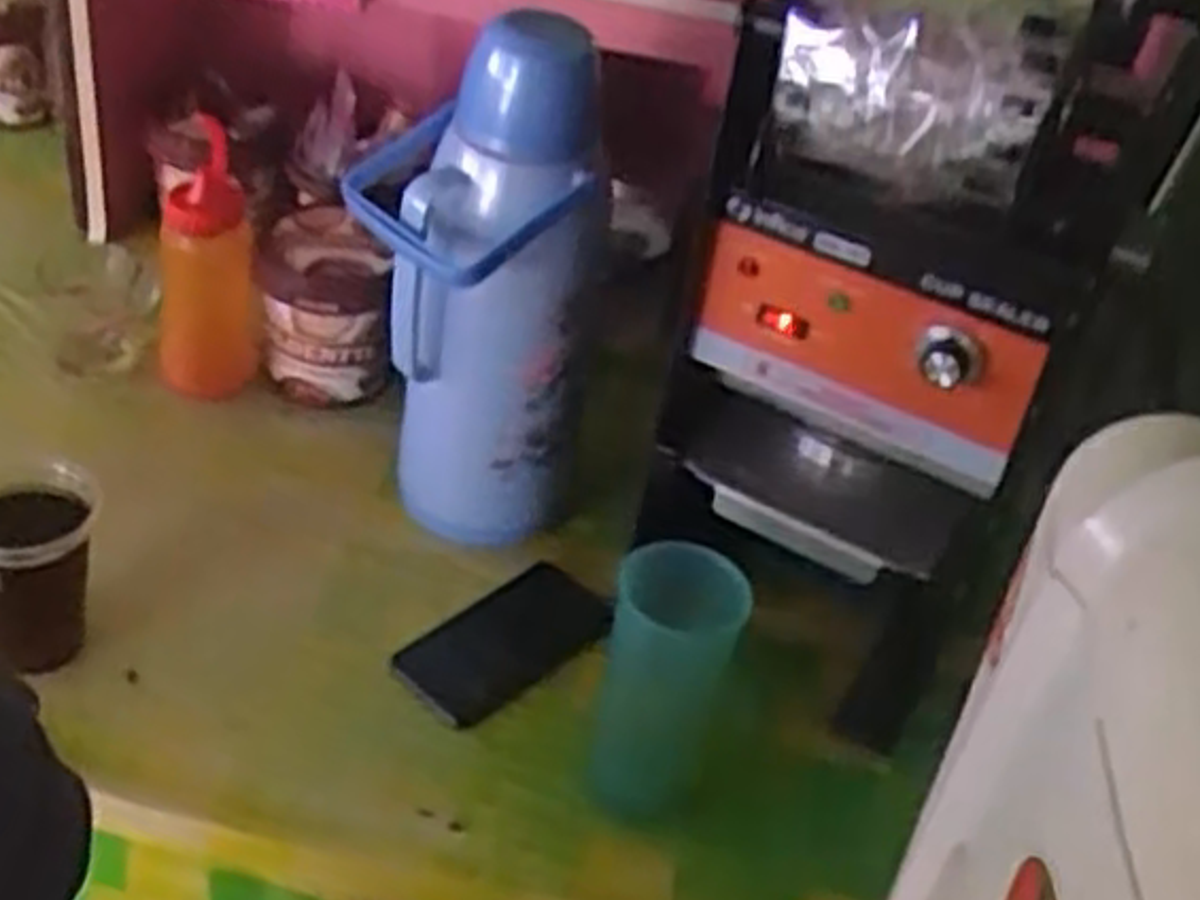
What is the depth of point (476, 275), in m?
0.869
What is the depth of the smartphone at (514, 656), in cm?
92.1
